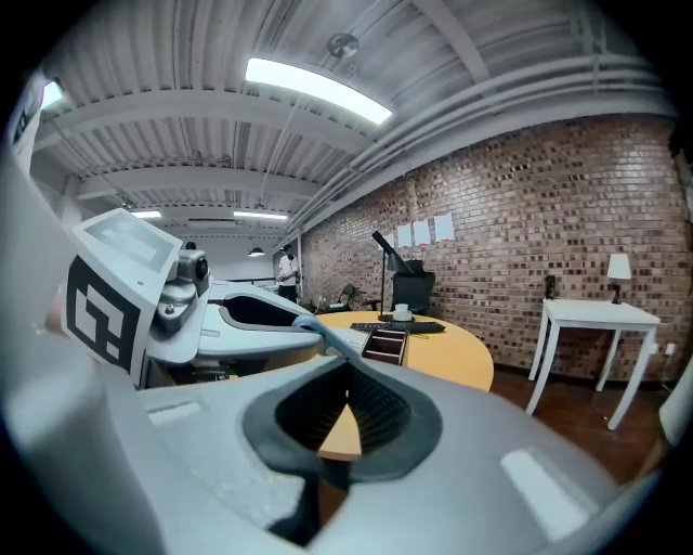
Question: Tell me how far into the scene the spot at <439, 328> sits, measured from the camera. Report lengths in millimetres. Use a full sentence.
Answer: Along the camera's viewing axis, the spot at <439, 328> is 670 millimetres out.

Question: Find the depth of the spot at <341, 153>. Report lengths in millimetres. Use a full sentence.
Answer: The spot at <341, 153> lies at roughly 2354 millimetres from the camera.

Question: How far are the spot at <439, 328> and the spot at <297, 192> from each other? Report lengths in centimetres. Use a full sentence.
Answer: The actual distance between the spot at <439, 328> and the spot at <297, 192> is close to 334.4 centimetres.

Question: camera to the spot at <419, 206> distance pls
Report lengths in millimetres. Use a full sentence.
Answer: From the viewpoint of this photo, the spot at <419, 206> is 1923 millimetres away.

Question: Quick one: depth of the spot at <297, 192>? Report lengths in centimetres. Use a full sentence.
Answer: The z-distance from the camera to the spot at <297, 192> is 301.1 centimetres.

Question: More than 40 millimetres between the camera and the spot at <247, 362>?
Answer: yes

